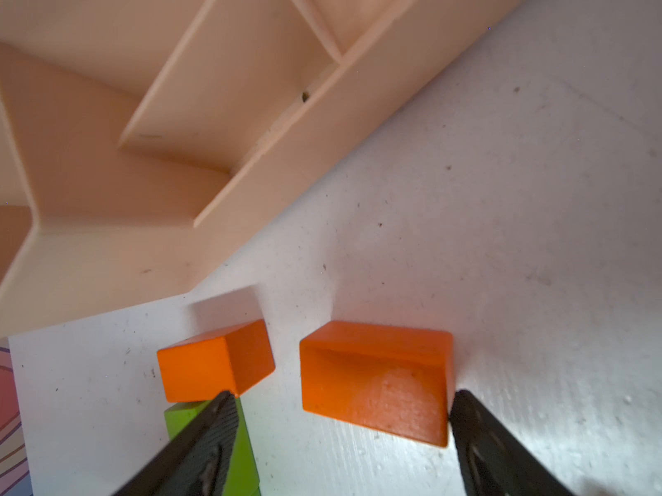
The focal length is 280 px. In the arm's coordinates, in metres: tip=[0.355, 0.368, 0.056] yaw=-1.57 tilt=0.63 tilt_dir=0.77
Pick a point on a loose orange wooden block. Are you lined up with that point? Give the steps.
Loose orange wooden block: pixel (376, 382)
Spot straight below the gripper: (365, 386)
Gap right in the picture ≈ 0.004 m
Gap up in the picture ≈ 0.002 m
Picture right, in the arm's axes = (cos(yaw), sin(yaw)) = (cos(-1.57), sin(-1.57)) = (0.001, -1.000)
Picture up, in the arm's axes = (-sin(yaw), cos(yaw)) = (1.000, 0.001)
Move = gap right * picture right + gap up * picture up = 0.004 * (0.001, -1.000) + 0.002 * (1.000, 0.001) = (0.002, -0.004) m
Target = tip + move = (0.355, 0.368) + (0.002, -0.004) = (0.357, 0.364) m
Distance to move = sqrt(0.002^2 + (-0.004)^2) = 0.004 m
Lined up (within 0.02 m)? 0.004 < 0.02, so yes
